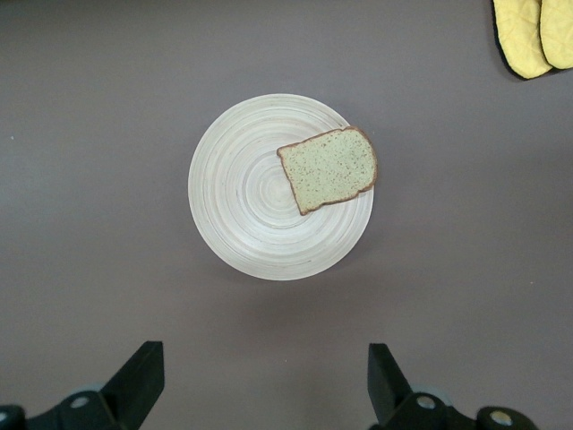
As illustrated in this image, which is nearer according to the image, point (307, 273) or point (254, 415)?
point (307, 273)

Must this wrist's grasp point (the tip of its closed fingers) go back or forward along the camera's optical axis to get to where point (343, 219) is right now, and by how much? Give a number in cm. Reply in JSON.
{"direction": "forward", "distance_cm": 40.9}

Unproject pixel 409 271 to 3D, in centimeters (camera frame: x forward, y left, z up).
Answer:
(60.2, -20.9, -9.2)

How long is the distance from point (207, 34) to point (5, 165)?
0.41 metres

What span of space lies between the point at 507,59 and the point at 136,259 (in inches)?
27.30

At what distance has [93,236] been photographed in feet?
1.99

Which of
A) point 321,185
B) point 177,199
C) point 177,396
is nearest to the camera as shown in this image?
point 321,185

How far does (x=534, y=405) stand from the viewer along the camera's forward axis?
0.63 metres

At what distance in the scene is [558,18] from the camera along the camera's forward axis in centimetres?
50.5

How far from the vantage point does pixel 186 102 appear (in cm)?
57.3

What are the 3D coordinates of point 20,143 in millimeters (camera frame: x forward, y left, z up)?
(586, 459, 128)

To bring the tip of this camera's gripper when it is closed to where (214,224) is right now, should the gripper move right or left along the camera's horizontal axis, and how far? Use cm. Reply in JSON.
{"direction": "left", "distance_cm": 11.5}

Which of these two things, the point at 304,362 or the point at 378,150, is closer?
the point at 378,150

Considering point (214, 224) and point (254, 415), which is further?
point (254, 415)

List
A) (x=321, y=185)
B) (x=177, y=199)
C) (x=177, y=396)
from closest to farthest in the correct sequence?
1. (x=321, y=185)
2. (x=177, y=199)
3. (x=177, y=396)

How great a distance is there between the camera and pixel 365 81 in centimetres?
56.1

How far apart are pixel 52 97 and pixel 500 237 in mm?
791

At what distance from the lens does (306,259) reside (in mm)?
587

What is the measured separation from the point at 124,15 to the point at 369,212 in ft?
1.66

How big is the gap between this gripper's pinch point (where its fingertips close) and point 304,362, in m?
0.51

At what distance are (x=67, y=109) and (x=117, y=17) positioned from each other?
17.2 centimetres

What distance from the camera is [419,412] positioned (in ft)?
0.33

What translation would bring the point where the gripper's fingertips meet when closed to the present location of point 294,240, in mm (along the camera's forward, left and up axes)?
(429, -18, 25)

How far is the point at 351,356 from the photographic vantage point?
625 millimetres

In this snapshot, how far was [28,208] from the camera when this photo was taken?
60.1cm

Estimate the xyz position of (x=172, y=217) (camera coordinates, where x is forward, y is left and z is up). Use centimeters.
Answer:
(60.0, 20.3, 0.3)

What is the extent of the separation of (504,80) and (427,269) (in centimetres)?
33.1
